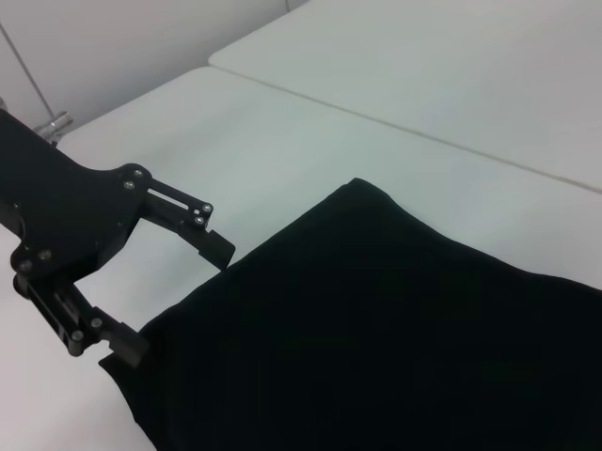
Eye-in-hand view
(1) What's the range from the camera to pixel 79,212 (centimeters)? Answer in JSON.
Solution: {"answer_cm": 28.1}
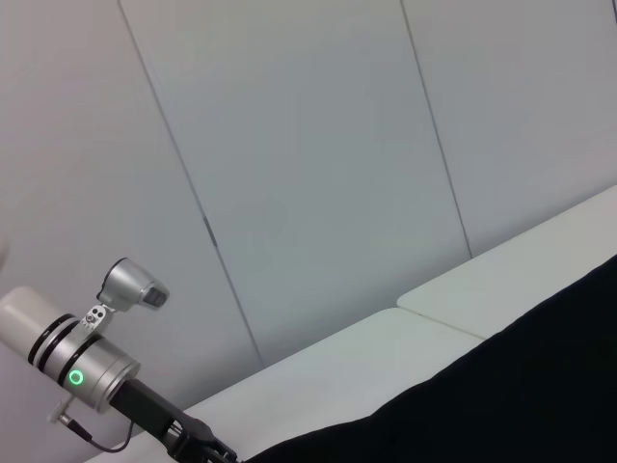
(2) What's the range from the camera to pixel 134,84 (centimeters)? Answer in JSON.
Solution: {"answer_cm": 76.6}
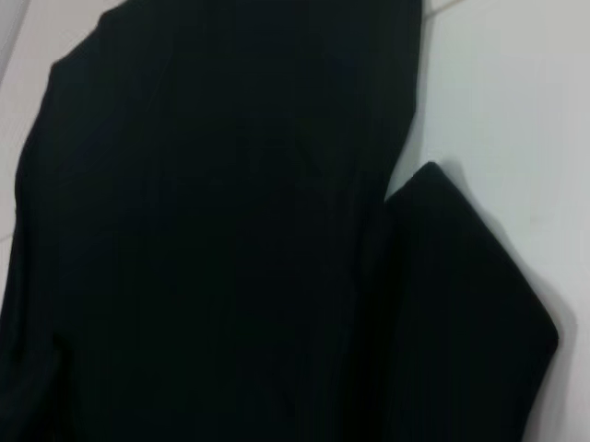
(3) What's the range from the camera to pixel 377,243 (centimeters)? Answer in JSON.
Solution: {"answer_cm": 28.5}
